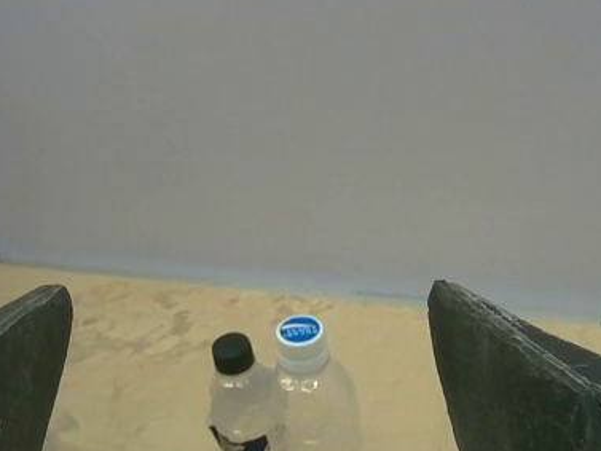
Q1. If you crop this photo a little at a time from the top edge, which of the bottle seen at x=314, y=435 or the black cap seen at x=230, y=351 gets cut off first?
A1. the black cap

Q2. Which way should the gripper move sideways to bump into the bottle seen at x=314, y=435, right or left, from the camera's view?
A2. right

